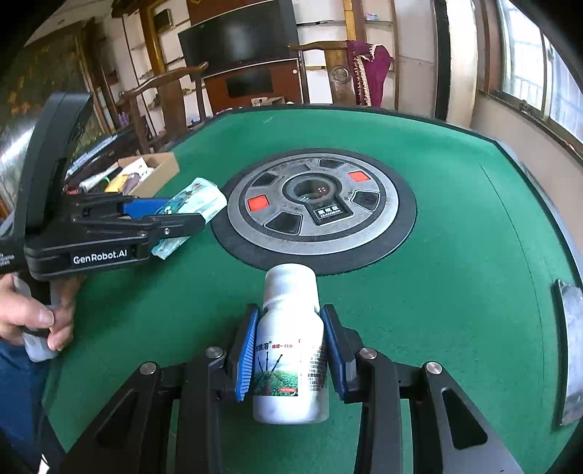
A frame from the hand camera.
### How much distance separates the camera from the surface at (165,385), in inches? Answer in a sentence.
The surface at (165,385) sits 2.4 inches from the camera.

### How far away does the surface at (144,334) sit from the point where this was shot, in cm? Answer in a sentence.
In camera coordinates, the surface at (144,334) has a depth of 15.2 centimeters.

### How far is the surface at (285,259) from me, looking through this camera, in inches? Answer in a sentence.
The estimated depth of the surface at (285,259) from the camera is 7.3 inches.

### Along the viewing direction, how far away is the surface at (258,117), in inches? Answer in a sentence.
The range from the camera to the surface at (258,117) is 20.4 inches.

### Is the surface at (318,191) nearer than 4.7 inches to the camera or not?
No.

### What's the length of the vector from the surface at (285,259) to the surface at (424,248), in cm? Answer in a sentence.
The distance separating the surface at (285,259) and the surface at (424,248) is roughly 12.2 centimeters.

